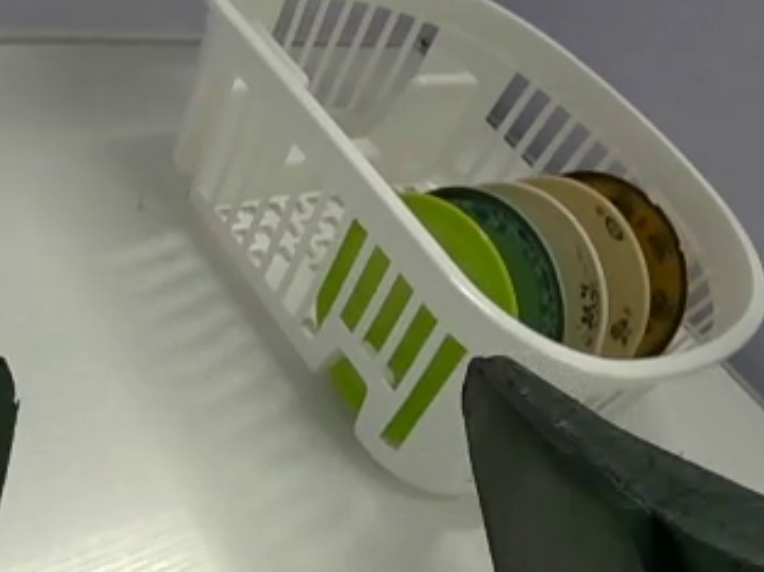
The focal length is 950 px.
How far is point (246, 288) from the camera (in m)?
0.646
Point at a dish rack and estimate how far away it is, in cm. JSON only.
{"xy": [358, 79], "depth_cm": 77.6}
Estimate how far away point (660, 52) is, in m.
0.879
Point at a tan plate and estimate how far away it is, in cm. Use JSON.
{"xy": [614, 242], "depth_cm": 60.0}
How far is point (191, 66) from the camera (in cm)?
82.5
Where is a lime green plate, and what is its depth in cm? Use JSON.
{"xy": [456, 232], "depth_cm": 53.0}
